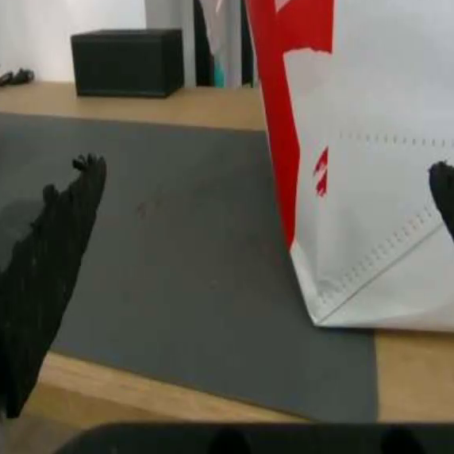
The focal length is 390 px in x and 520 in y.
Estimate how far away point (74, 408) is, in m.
0.246
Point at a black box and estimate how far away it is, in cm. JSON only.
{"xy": [118, 62], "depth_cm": 78.3}
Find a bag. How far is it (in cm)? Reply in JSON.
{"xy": [432, 21], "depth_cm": 20.9}
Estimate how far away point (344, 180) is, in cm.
23.9
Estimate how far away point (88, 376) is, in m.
0.252
